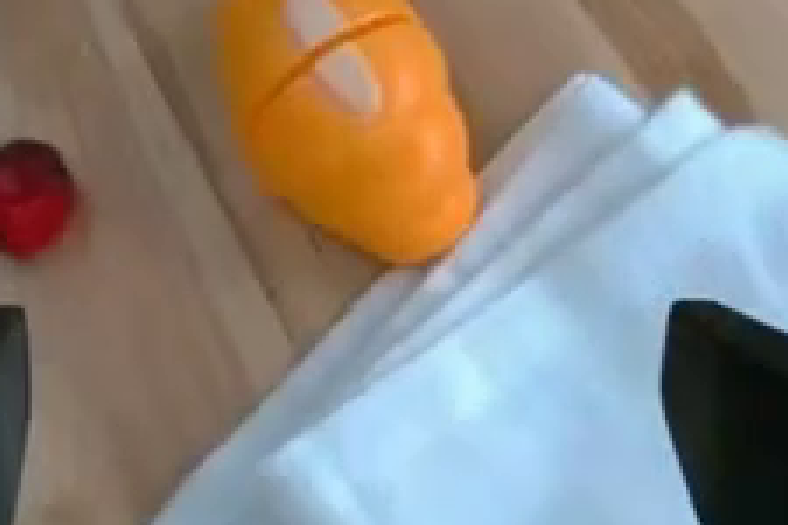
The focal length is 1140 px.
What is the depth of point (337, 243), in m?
0.235
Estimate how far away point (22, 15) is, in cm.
26.3
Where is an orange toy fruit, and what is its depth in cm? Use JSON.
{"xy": [327, 54], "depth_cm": 21.3}
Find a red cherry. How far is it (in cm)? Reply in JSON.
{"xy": [15, 201], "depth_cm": 23.0}
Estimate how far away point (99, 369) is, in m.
0.231
